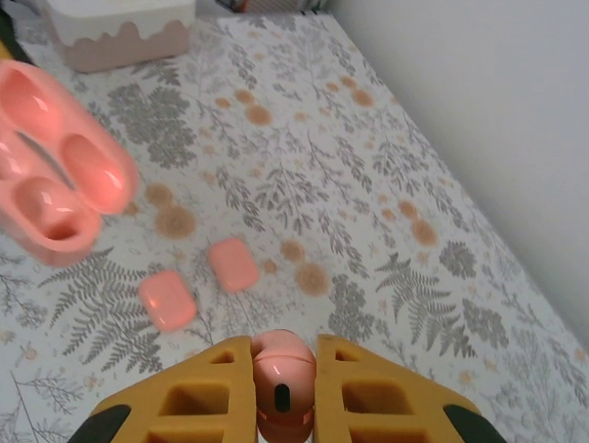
Input: How far off is the point at (x=323, y=368) from whoever took this picture, in metres? A rough figure will do. Leave out the unit.
Output: 0.08
Input: Out of the earbud at pixel (x=283, y=373) and the point at (x=338, y=318), which is closer in?
Output: earbud at pixel (x=283, y=373)
Input: Is it the point at (x=263, y=92) or the point at (x=585, y=52) that's farther from the camera?
Output: point at (x=263, y=92)
